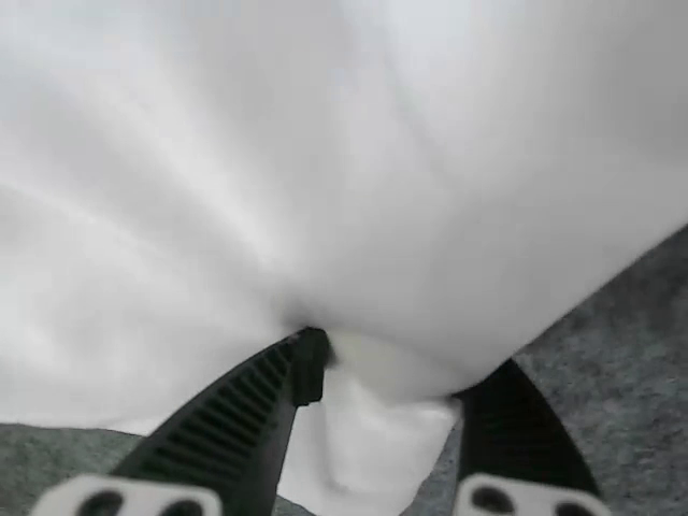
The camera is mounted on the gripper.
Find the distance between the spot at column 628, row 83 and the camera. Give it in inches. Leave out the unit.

3.4

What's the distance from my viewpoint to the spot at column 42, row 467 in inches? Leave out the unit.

6.0

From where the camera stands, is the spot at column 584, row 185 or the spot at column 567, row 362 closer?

spot at column 584, row 185

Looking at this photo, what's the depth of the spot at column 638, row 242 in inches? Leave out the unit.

4.0

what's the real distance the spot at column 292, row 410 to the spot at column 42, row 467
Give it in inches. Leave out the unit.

3.9

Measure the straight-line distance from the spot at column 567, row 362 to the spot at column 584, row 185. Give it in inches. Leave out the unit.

1.8

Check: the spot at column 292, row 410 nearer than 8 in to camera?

Yes

